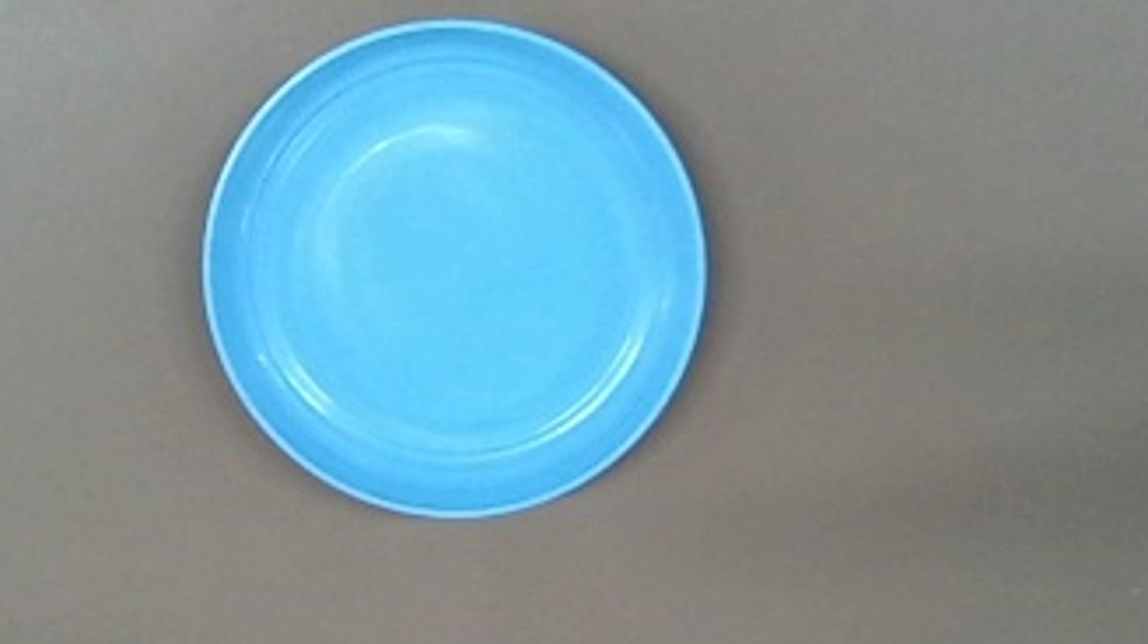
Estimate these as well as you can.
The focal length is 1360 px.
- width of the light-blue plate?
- 0.200m
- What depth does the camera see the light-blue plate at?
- 0.551m
